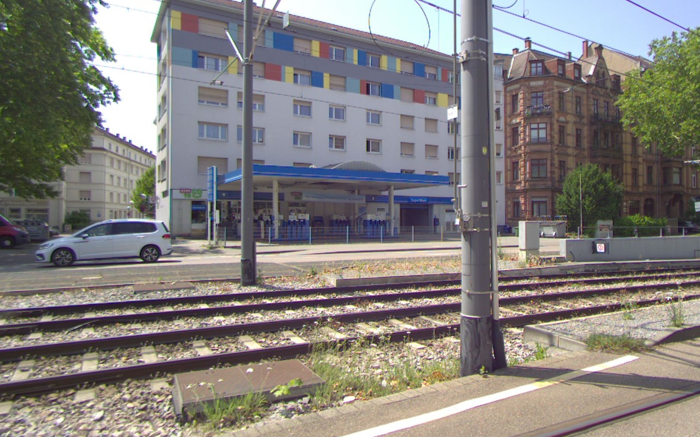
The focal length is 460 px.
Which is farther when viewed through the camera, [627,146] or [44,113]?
[627,146]

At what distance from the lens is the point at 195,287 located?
1073cm

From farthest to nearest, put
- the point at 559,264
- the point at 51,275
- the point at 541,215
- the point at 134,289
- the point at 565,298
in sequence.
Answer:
the point at 541,215 > the point at 559,264 > the point at 51,275 > the point at 134,289 > the point at 565,298

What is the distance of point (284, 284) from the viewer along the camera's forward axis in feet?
35.0

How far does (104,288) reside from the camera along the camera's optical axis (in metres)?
10.4

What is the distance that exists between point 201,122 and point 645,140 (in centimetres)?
4451

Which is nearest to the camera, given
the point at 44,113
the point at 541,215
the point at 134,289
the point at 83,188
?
the point at 134,289

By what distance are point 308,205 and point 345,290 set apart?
109 ft

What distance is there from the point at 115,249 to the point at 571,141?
4494 centimetres

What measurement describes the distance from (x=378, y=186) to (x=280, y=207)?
33.4 feet

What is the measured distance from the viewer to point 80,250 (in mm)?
17419

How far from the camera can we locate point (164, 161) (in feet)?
127

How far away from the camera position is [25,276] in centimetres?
1148

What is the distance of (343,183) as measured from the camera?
43.4 metres

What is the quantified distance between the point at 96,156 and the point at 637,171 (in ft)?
269

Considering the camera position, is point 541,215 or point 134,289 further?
point 541,215

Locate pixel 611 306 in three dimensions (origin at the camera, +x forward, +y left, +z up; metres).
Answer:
(7.40, -4.29, -1.39)

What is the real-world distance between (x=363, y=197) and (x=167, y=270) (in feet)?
113

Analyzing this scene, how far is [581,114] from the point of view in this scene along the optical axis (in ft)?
160

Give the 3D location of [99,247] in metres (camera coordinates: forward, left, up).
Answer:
(17.62, 9.15, -1.01)

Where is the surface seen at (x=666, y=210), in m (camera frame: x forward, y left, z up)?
(56.55, -40.12, 0.98)

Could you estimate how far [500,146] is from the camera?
1927 inches

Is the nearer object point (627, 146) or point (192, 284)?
point (192, 284)
